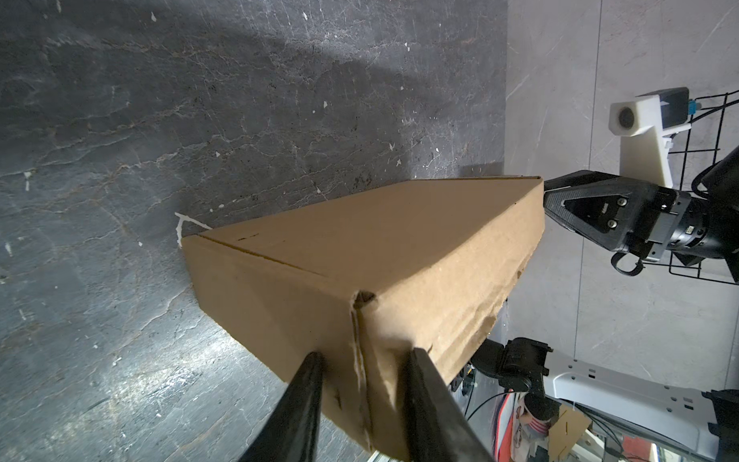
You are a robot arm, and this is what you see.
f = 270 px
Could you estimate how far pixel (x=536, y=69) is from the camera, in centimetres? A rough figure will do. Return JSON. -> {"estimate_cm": 67}
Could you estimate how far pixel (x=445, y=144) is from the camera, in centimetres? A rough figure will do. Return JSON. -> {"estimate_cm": 45}
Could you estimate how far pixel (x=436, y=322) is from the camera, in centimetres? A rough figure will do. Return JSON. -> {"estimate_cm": 10}
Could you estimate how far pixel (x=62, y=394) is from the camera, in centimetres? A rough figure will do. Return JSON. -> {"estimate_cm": 15}
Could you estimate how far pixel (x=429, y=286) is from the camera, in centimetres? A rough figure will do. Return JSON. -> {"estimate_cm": 10}
